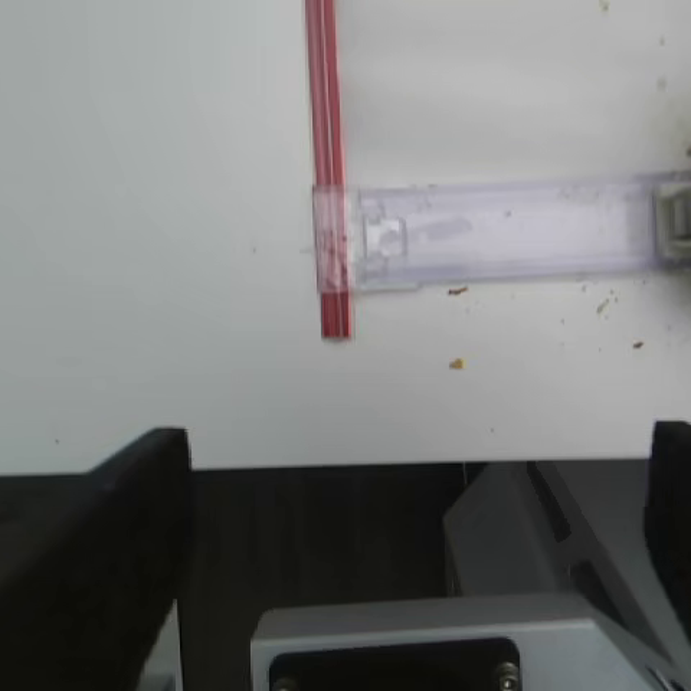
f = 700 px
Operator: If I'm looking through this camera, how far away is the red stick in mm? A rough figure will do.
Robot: 254
